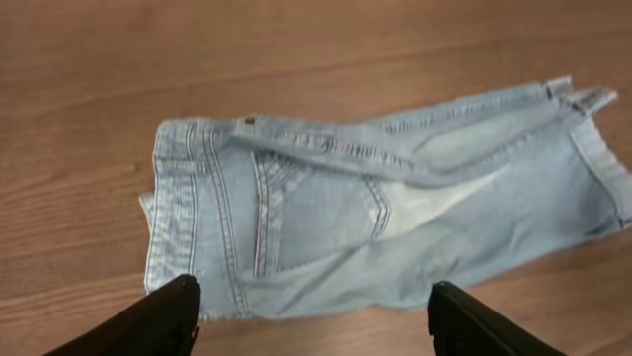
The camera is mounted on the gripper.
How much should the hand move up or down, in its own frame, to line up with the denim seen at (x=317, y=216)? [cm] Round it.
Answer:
12 centimetres down
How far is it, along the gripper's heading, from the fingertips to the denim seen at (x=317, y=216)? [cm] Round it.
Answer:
23 centimetres
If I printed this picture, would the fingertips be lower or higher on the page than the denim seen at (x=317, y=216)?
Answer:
lower
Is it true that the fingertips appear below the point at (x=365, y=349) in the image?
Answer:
no
